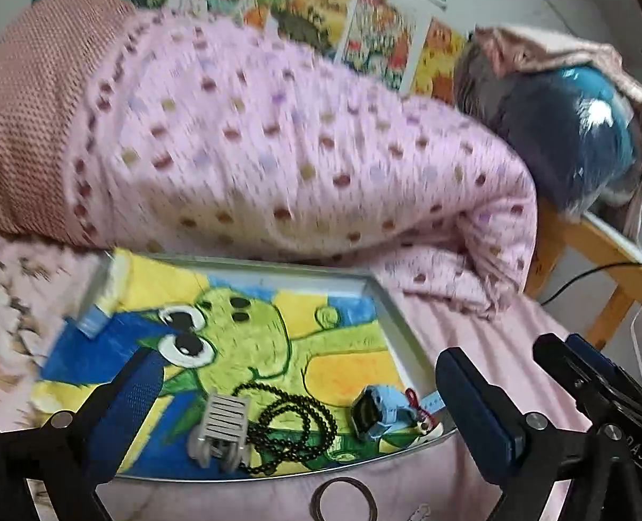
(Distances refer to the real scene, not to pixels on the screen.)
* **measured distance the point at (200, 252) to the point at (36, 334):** 217 mm.
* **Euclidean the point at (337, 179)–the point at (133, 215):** 222 mm.
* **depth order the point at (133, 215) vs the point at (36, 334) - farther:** The point at (133, 215).
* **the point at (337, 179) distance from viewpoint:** 342 mm.
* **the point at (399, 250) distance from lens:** 488 mm.
